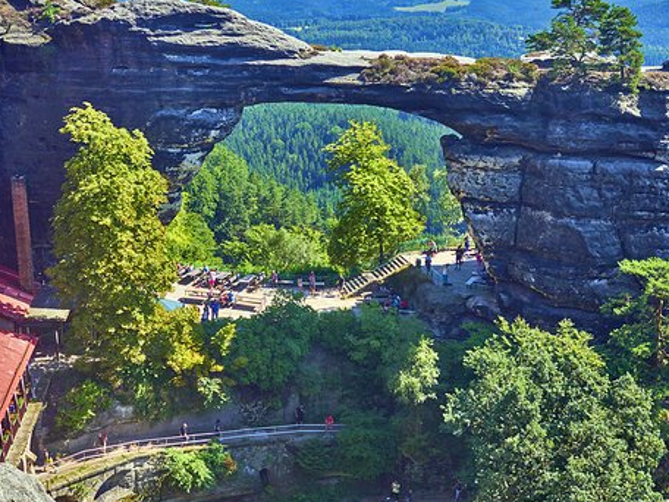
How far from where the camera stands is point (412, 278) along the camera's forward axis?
44514 mm

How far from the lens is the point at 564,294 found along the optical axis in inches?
1521

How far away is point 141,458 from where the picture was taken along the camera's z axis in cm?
3224

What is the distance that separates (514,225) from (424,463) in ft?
43.8

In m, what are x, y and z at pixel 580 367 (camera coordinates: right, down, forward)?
(10.03, 4.75, 30.99)

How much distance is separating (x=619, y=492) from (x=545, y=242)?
14663 millimetres

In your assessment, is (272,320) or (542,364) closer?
(542,364)

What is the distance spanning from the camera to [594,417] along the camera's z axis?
28.9 metres

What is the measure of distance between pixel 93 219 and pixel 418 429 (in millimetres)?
17307

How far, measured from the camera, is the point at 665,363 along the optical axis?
111 ft

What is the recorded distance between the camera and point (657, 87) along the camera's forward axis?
36.8m

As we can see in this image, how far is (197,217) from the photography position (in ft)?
229

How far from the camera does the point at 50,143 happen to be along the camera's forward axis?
128 ft

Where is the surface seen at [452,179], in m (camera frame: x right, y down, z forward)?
(6.42, -3.91, 40.42)

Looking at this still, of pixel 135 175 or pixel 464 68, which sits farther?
pixel 464 68

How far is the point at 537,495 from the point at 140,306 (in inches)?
707

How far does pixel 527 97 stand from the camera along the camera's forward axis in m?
38.4

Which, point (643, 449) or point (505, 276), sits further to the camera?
point (505, 276)

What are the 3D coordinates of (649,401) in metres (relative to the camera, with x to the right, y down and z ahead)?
(12.68, 6.05, 30.80)

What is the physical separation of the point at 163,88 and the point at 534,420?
24.6 metres

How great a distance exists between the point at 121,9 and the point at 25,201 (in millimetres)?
11485
